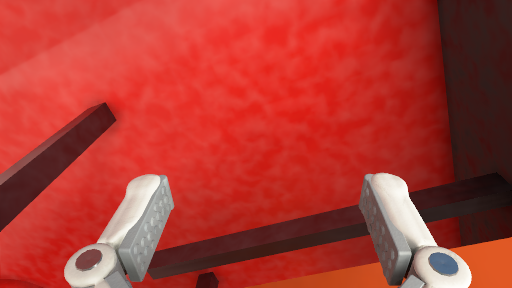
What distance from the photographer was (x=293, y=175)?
0.98 m

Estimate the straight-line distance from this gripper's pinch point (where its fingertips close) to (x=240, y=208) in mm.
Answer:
967

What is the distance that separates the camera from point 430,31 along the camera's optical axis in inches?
29.75

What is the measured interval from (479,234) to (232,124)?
75.3 centimetres

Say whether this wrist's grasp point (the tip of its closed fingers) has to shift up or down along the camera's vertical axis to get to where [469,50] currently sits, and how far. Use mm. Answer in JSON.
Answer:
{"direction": "up", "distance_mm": 206}

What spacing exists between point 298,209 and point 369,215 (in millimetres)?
966

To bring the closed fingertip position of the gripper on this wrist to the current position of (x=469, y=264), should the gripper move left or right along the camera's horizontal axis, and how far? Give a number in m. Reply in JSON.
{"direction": "right", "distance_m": 0.085}

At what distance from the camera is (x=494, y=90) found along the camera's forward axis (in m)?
0.60

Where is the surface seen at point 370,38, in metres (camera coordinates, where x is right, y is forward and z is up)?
(0.277, 0.772, 0.256)

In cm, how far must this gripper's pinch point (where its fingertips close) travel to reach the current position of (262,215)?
98.0

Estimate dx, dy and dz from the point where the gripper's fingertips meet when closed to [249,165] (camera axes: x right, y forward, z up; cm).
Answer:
(-2.3, 85.8, -4.9)

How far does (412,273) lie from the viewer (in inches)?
3.26

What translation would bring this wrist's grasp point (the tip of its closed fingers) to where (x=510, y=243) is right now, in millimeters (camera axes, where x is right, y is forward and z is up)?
(103, 14, -25)

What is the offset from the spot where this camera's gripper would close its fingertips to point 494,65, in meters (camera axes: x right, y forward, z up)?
(0.425, 0.454, 0.158)

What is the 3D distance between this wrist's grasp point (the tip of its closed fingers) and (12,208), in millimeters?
641

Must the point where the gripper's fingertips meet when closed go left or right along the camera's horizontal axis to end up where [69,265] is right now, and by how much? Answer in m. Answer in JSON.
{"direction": "left", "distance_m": 0.052}

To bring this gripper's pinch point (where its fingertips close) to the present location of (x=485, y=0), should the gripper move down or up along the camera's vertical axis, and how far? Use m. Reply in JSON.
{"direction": "up", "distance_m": 0.261}

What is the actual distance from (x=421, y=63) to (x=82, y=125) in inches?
33.77

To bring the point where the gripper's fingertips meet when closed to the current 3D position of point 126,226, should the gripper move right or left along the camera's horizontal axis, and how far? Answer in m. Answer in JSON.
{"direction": "left", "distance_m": 0.042}

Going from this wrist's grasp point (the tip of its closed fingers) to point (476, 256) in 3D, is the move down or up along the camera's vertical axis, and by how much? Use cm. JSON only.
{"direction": "down", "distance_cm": 3.0}
